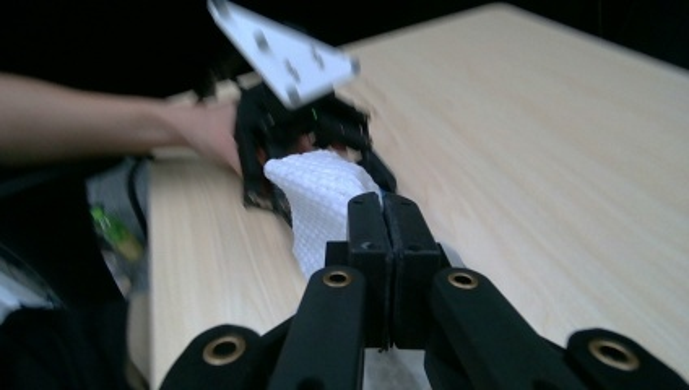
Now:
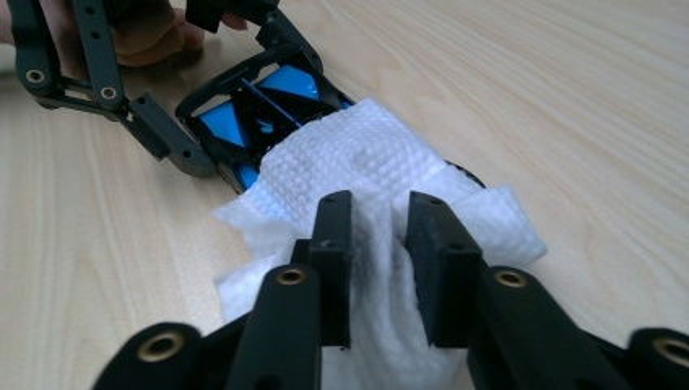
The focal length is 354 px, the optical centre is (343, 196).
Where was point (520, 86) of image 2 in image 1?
[519, 214]
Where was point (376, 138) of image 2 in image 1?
hidden
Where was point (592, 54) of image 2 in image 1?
[569, 196]
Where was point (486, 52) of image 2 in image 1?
[499, 186]
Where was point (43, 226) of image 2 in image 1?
[221, 272]
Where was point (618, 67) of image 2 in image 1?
[583, 208]
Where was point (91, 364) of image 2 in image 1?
hidden
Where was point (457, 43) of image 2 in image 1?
[481, 176]
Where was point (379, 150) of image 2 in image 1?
hidden
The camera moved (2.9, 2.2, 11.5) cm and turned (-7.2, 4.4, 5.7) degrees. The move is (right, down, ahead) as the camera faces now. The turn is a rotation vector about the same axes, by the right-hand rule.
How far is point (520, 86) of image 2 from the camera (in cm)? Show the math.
Match in image 1: (519, 214)
Lens distortion: small
Corrected for the turn = (519, 214) rotated by (7.2, -4.4, -5.7) degrees = (486, 154)
Parallax in y = 154 - 86 = 68 px
Pixels from centre = 154 - 196 = -42 px
Depth = (focal length * move down - pixels from centre * move ahead) / parallax = (354 * 2.2 - (-42) * 11.5) / 68 = (778.8 - (-483)) / 68 = 1261.8 / 68 = 18.6 cm
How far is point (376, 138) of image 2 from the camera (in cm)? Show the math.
Match in image 1: hidden, so can't triangulate
Estimated depth: about 12.2 cm
